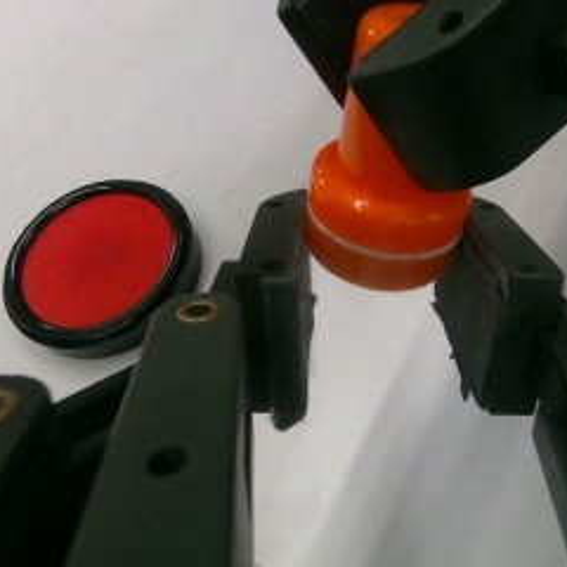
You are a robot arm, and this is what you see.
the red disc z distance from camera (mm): 183
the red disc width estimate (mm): 55
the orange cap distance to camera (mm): 75
